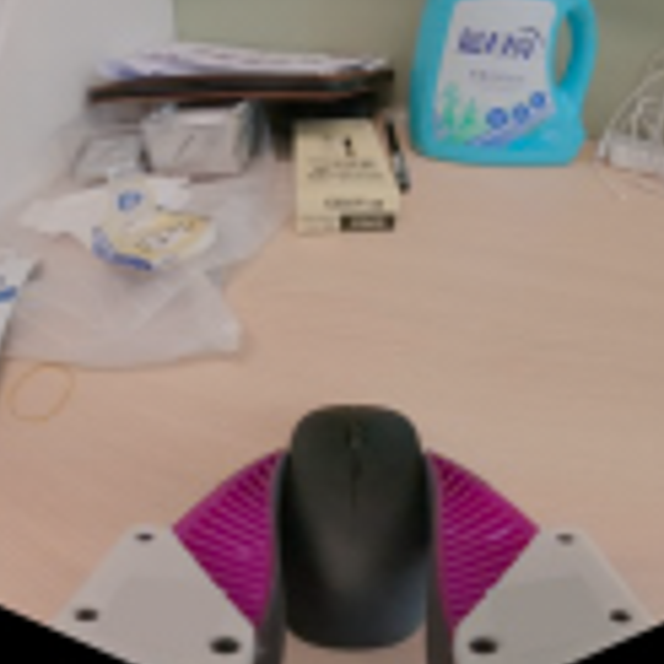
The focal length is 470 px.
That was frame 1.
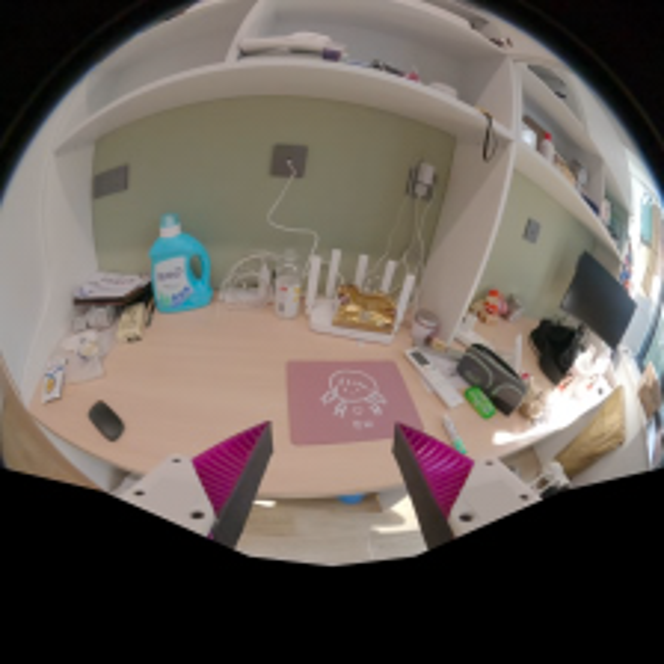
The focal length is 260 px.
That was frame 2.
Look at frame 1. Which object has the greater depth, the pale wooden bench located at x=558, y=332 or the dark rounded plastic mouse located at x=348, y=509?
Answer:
the pale wooden bench
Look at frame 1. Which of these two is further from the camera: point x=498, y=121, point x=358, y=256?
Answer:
My answer is point x=498, y=121.
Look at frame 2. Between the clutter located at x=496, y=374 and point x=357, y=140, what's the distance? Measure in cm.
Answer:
It's about 68.4 cm.
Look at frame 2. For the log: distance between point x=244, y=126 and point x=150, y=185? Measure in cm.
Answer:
About 32.7 cm, straight-line.
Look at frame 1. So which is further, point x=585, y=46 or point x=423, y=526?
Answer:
That would be point x=585, y=46.
